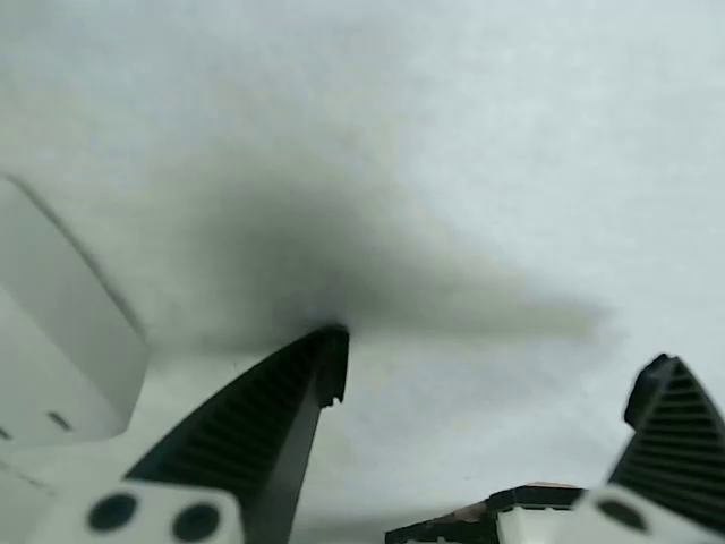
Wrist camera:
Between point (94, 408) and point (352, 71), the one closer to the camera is point (352, 71).
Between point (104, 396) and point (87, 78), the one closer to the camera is point (87, 78).
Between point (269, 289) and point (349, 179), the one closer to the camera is point (349, 179).
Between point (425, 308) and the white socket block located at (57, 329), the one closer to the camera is the white socket block located at (57, 329).
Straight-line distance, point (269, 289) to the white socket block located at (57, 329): 3.5 cm.
